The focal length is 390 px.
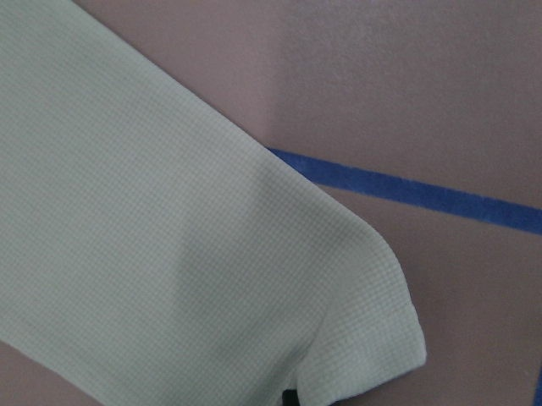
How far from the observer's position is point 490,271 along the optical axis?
160 millimetres

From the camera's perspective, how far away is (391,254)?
0.155m

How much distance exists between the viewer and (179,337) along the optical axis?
6.54 inches

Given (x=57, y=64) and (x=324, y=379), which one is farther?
(x=57, y=64)

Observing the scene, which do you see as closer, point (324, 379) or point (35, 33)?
point (324, 379)

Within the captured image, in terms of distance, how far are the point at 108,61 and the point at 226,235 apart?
9.1 centimetres

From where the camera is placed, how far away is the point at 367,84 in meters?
0.163

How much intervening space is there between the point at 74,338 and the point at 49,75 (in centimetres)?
11.6

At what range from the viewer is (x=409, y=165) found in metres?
0.162

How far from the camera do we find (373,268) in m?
0.154

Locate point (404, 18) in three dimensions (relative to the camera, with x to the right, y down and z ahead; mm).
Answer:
(55, -76, 162)

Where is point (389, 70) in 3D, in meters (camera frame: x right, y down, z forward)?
(0.049, -0.054, 0.162)

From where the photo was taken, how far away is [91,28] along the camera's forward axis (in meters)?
0.169

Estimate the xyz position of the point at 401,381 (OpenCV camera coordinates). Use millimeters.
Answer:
(54, 75, 163)

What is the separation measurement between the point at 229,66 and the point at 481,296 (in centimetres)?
14.2

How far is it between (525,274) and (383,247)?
0.061 metres

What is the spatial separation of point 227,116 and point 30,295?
0.385 feet

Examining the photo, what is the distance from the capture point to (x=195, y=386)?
165mm

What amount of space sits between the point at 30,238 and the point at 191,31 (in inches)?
4.50

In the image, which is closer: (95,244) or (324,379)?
(324,379)

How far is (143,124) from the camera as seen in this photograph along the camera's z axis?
6.61 inches
